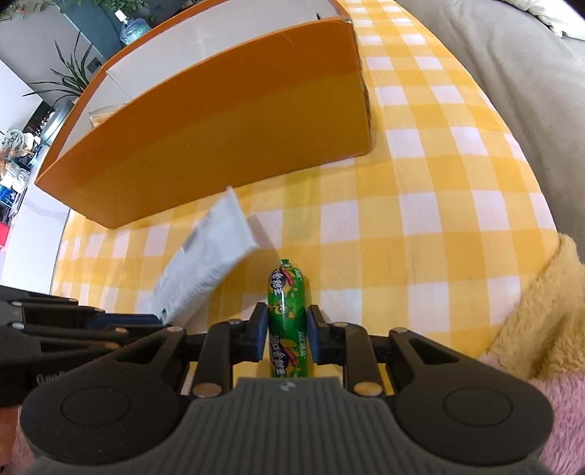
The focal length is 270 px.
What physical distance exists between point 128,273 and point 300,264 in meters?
0.170

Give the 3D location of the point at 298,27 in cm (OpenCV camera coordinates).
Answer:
(0.5, -10.5, 10.0)

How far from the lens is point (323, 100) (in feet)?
0.471

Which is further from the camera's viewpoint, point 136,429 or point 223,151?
point 223,151

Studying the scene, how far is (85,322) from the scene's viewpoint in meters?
0.139

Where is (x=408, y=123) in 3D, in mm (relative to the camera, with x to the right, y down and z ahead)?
(98, -101, 193)

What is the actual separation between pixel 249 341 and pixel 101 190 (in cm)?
19.6

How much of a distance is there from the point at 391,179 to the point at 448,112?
9.4cm

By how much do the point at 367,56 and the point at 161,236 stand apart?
0.939 ft

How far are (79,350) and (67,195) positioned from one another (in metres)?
0.171

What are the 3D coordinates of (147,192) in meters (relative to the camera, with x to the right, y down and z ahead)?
(-0.118, -0.046, 0.205)

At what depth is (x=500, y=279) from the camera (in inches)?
5.27

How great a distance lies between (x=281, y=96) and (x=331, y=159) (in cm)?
6.9

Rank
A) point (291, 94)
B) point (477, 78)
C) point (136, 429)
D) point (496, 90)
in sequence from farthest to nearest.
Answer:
point (477, 78) → point (496, 90) → point (291, 94) → point (136, 429)

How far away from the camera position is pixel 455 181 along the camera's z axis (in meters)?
0.164

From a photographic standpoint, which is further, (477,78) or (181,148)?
(477,78)

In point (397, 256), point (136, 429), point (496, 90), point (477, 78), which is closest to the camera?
point (136, 429)

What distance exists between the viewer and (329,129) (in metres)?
0.166

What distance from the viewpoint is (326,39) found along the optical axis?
0.107 metres

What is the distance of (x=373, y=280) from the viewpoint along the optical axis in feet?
0.530

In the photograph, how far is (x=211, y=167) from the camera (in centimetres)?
19.0

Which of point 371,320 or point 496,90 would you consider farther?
point 496,90

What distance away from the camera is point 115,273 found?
9.40 inches
